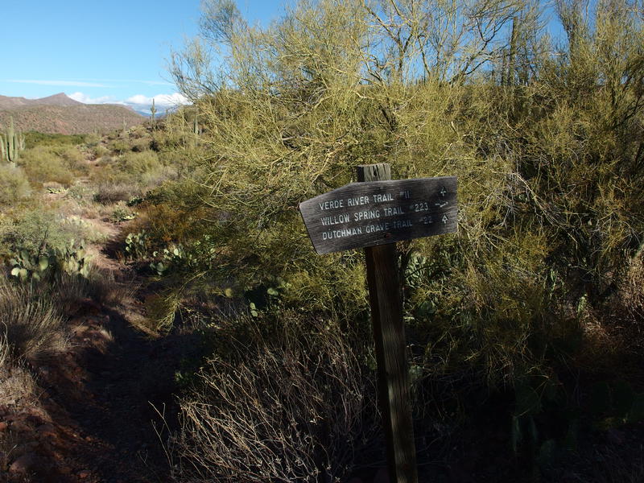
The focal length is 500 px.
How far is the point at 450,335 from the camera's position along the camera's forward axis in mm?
4191

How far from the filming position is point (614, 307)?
5.14 m

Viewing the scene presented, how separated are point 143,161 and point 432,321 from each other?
22.5 meters

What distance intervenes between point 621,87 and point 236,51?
4.07 m

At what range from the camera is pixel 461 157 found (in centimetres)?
429

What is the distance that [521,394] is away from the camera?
11.6 ft

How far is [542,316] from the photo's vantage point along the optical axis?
4078 millimetres

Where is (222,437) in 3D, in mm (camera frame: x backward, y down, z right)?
(-3969, 1548, -785)

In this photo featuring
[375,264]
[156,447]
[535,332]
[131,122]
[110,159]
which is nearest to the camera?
[375,264]

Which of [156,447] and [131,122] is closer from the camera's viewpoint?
[156,447]

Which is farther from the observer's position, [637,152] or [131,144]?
[131,144]

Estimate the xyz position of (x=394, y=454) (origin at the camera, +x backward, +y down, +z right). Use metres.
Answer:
(-2.67, 1.13, 0.39)

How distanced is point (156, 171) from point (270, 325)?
1918 centimetres

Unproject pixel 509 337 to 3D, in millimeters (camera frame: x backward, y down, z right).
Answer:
(-3867, 740, 1446)

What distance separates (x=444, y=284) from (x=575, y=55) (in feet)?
10.6

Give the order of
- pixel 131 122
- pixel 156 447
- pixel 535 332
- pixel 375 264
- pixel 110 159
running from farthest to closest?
pixel 131 122 → pixel 110 159 → pixel 156 447 → pixel 535 332 → pixel 375 264

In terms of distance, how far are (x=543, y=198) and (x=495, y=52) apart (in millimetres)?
1864

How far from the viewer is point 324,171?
4.32m

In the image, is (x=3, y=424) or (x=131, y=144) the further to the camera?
(x=131, y=144)

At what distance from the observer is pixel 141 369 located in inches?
259

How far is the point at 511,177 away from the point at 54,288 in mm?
6931

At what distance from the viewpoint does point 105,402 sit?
18.7 ft

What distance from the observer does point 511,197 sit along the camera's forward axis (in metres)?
4.77
